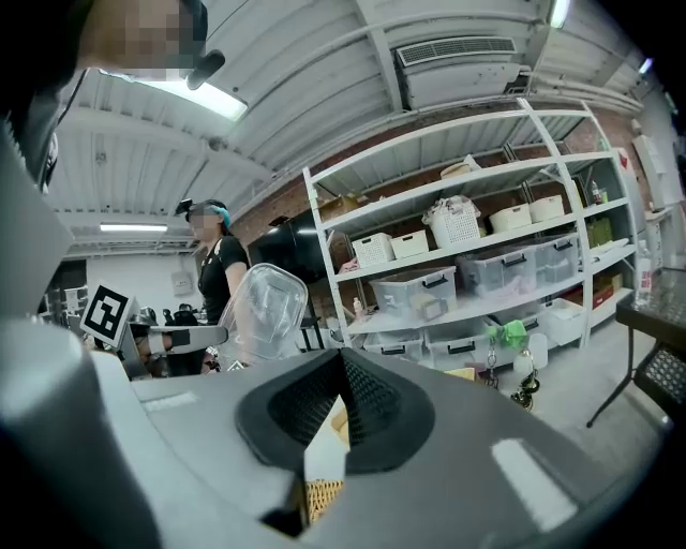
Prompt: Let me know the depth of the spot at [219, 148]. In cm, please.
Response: approx. 108.1 centimetres

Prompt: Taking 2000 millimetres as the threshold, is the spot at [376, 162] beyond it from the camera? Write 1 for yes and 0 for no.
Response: 0

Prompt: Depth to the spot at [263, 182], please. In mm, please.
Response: approx. 2243 millimetres

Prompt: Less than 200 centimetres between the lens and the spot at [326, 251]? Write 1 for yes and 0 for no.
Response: 1

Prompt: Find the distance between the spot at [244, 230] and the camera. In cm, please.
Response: approx. 252.5 centimetres

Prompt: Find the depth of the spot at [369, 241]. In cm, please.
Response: approx. 115.0 centimetres

